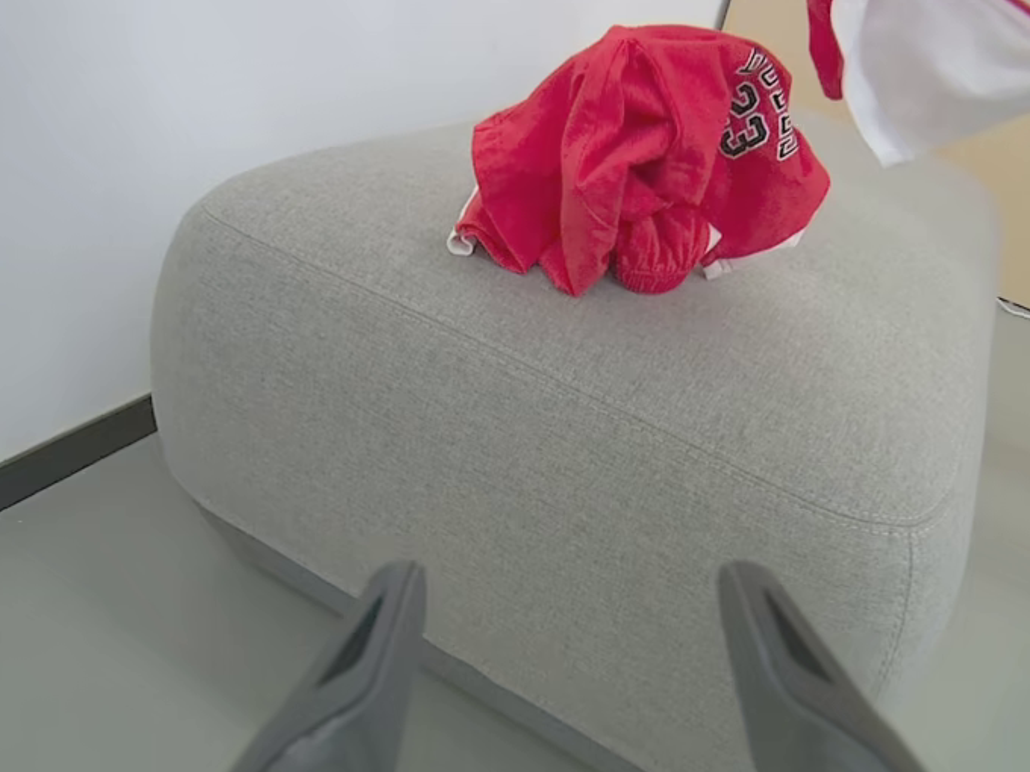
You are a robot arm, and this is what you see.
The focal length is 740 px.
Tell me if the garment @ (652, 176) would slide into a 8 cm opening without touching the sides. Answer yes or no.
No
Tell me the distance from the camera to the garment @ (652, 176). Report lengths in cm. Just the number.
37.9
In the real world, how long is the garment @ (652, 176)? Report lengths in cm. Just the number.
19.0
